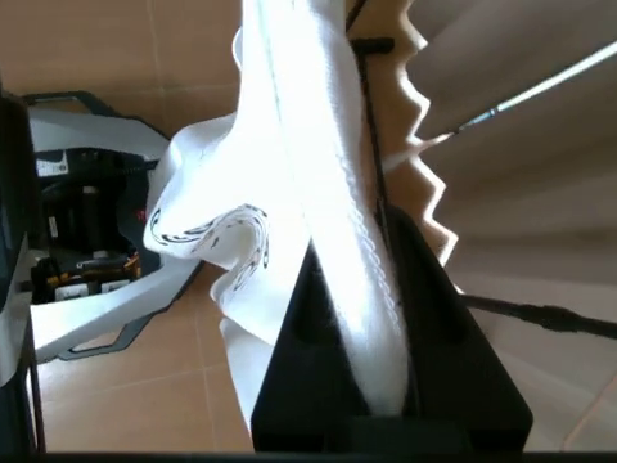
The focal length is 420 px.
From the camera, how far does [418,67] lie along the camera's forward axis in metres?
1.330

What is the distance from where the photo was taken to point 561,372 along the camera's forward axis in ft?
2.964

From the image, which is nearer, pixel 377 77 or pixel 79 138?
pixel 79 138

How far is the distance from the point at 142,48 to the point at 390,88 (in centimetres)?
78.8

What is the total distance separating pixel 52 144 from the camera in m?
0.971

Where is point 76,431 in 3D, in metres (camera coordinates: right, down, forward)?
(-0.650, 0.562, 1.198)

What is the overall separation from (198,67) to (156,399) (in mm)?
1003

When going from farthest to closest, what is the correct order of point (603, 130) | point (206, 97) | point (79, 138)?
point (206, 97), point (79, 138), point (603, 130)

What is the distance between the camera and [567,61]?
2.498 ft

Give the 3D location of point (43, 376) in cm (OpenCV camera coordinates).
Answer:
(-73.6, 40.3, 119.1)

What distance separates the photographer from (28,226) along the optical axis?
16.93 inches

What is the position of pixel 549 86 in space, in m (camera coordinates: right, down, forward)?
(0.489, -0.294, 0.808)

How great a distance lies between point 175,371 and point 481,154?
1.079 m

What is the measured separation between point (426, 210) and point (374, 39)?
0.602 m

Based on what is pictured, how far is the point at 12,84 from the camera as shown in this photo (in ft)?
3.845

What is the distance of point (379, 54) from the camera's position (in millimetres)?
1400

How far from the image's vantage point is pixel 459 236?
1.359m

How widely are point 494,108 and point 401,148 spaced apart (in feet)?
1.434

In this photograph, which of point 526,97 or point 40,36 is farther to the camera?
point 40,36

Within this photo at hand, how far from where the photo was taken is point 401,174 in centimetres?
140.5

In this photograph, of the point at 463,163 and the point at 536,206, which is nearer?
the point at 536,206

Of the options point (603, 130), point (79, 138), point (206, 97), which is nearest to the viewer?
point (603, 130)

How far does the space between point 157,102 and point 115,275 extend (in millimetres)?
527
